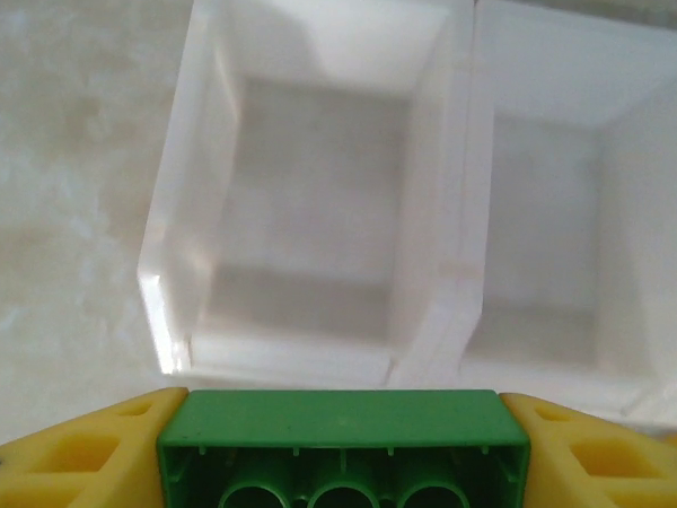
- From the camera, how far is point 508,230? Give it in cm. Return JSON.
- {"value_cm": 26.0}
- From the camera, how far is the green lego @ 343,449? Give it in cm. Return JSON.
- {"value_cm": 7.4}
- From the camera, how far is point 386,23? Give it in cm. Return JSON.
- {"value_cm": 20.5}
- From the camera, how far is point 1,163? Give it in cm. Return JSON.
- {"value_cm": 24.6}
- From the camera, how far is point 563,103? Give it in cm. Return JSON.
- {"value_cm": 25.0}
- From the camera, how far is point 396,95? Give it in cm. Return JSON.
- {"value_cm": 26.0}
- Checking: how far is point 384,216 from my camera right now? Give it in cm. Return JSON.
- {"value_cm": 25.6}
- Could you estimate how far point 70,224 is from the camera? Give it in cm. Return JSON.
- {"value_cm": 24.3}
